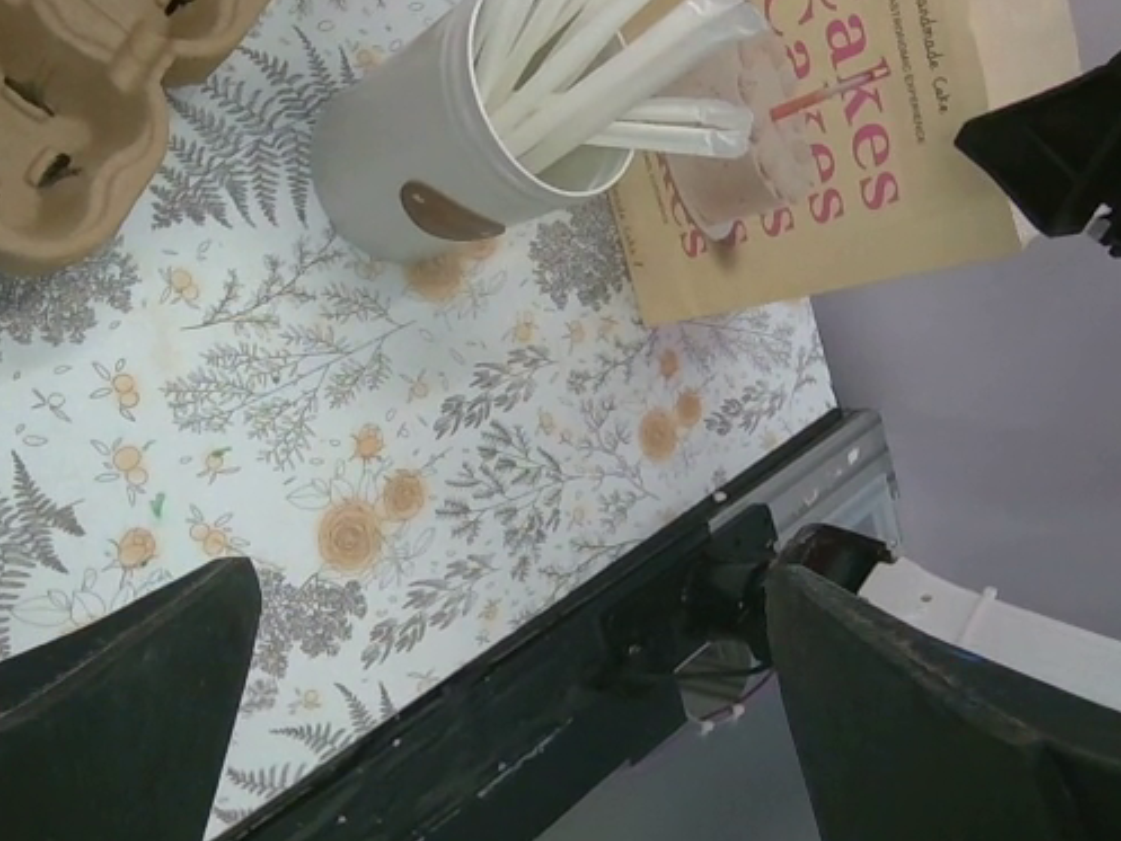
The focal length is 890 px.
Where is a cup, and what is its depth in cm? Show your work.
Location: (416, 176)
Edges: (386, 62), (508, 224)
Apparent size = √((508 - 386)² + (224 - 62)²) = 203 px
Actual size ≈ 9.8 cm
Depth = focal length × actual size / apparent size = 890 × 9.8 / 203 = 43.0 cm
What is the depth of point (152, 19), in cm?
40.0
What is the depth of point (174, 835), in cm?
11.4
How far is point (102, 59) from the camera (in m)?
0.358
